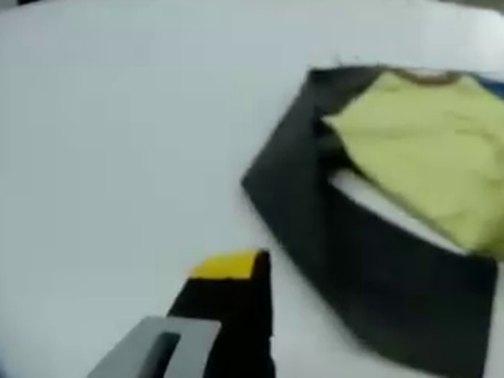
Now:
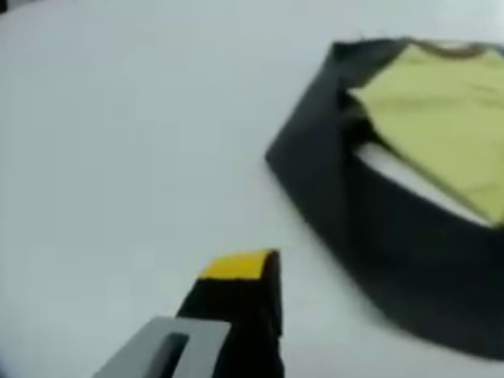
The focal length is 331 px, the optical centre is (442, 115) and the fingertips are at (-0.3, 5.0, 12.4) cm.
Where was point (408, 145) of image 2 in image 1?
[382, 172]
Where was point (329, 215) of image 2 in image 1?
[304, 241]
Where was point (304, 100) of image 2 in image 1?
[280, 126]
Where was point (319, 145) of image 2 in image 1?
[295, 171]
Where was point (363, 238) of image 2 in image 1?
[339, 263]
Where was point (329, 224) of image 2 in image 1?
[304, 251]
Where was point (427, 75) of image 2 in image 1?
[402, 102]
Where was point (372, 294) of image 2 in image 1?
[347, 320]
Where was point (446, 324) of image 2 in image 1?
[422, 348]
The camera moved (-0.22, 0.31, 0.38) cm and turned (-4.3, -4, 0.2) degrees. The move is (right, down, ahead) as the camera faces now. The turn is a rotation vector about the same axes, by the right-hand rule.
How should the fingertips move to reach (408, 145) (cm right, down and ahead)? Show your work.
In image 1: (382, 172)
Lens distortion: small
Without the rotation = (382, 172) rotated by (4.3, 4, -0.2) degrees = (406, 146)
Shift in x = 406 - 408 = -2 px, too small to triangulate
Depth ≈ 25.5 cm
Right of the camera = (x - centre x) · depth / focal length = (408 - 442) · 25.5 / 331 = -2.6 cm
Down from the camera = (y - centre y) · depth / focal length = (145 - 115) · 25.5 / 331 = 2.3 cm
From the fingertips = (right, down, depth) - fingertips = (-2.6, 2.3, 25.5) - (-0.3, 5.0, 12.4) = (-2.3, -2.7, 13.1) cm
Between the fingers? no
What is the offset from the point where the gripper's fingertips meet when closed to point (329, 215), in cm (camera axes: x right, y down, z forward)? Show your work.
In image 1: (304, 241)
Lens distortion: too large to triangulate
Depth ≈ 18.1 cm
Right of the camera ≈ -6.7 cm
Down from the camera ≈ 5.9 cm
From the fingertips = (right, down, depth) - fingertips = (-6.7, 5.9, 18.1) - (-0.3, 5.0, 12.4) = (-6.4, 0.9, 5.7) cm
Between the fingers? no
